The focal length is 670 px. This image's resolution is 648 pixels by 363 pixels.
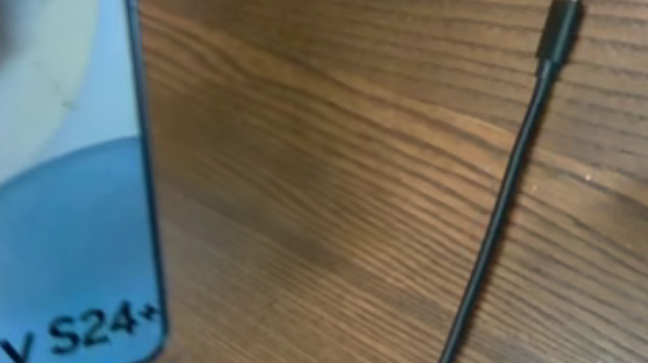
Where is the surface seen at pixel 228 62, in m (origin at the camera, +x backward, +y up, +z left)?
(-0.312, 0.052, 0.040)

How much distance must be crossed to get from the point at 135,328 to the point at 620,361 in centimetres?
15.2

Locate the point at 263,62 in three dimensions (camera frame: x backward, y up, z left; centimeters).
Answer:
(-30.0, 5.0, 2.4)

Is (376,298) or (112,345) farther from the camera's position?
(376,298)

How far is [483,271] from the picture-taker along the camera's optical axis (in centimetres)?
23.9

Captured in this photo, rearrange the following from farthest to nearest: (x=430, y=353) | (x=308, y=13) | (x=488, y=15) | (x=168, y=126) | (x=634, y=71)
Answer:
(x=168, y=126), (x=308, y=13), (x=430, y=353), (x=488, y=15), (x=634, y=71)

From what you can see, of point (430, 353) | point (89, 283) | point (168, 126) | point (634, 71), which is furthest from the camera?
point (168, 126)

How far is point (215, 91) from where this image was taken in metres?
0.320

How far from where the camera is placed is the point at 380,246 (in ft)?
0.883

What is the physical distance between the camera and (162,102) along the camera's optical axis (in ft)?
1.123

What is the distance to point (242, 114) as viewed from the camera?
1.017 feet

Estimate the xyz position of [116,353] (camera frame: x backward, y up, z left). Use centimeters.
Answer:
(-17.2, -4.2, 4.9)

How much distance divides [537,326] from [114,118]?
154mm

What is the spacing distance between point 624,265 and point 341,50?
0.450 feet

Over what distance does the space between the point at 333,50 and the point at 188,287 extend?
144 mm

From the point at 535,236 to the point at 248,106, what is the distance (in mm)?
142

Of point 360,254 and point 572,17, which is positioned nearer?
point 572,17

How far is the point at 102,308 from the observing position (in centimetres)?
16.8

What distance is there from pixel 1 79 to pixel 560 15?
0.516 feet

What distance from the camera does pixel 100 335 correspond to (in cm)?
16.9

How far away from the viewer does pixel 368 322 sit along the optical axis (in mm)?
277

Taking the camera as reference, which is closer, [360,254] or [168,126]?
[360,254]

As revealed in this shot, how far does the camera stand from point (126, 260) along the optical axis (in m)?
0.169
